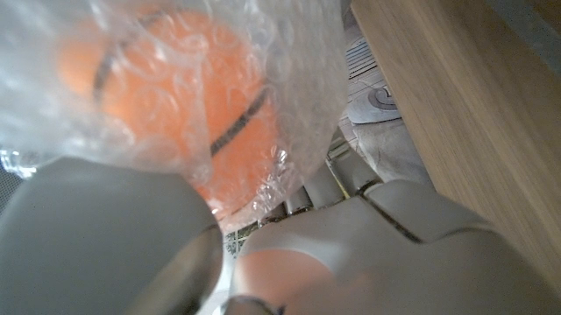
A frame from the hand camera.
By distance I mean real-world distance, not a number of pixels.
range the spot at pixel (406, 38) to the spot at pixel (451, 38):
4 inches
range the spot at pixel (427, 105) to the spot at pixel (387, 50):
6 inches
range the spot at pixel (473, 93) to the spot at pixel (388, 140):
8 inches
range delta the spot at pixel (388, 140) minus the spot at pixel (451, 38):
8 inches
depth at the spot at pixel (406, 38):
13 inches
